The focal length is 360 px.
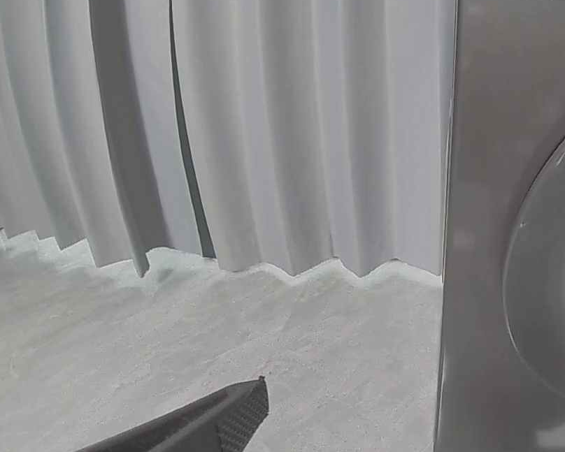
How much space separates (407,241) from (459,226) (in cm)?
70.0

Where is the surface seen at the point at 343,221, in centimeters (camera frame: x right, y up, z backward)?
(17.1, 1.3, -104.2)

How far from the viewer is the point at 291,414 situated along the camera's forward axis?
730 mm

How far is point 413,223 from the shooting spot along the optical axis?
3.163ft

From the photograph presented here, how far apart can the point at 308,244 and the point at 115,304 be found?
2.115 feet

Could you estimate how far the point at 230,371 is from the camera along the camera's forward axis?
2.857ft

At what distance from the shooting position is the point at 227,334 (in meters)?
0.988

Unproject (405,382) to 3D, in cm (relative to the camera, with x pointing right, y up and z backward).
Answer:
(24.4, -34.6, -73.1)

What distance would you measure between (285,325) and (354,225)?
0.331 m

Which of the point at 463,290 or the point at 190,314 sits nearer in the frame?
the point at 463,290

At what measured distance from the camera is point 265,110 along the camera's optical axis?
0.941m

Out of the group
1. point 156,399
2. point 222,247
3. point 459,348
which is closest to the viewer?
point 459,348

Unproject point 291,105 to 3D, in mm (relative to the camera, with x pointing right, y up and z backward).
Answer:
(13, 311, -940)

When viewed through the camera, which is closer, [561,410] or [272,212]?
[561,410]

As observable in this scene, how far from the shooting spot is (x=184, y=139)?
3.578 ft

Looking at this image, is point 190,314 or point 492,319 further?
point 190,314

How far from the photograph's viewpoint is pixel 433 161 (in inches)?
33.01

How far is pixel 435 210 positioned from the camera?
895mm

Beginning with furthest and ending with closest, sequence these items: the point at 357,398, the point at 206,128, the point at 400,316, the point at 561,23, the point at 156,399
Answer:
the point at 206,128 > the point at 400,316 > the point at 156,399 > the point at 357,398 > the point at 561,23

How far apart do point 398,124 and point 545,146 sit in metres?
0.633

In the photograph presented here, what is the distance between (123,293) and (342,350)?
76.1 centimetres

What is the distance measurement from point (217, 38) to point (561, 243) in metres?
0.944

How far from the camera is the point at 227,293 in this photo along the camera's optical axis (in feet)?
3.768
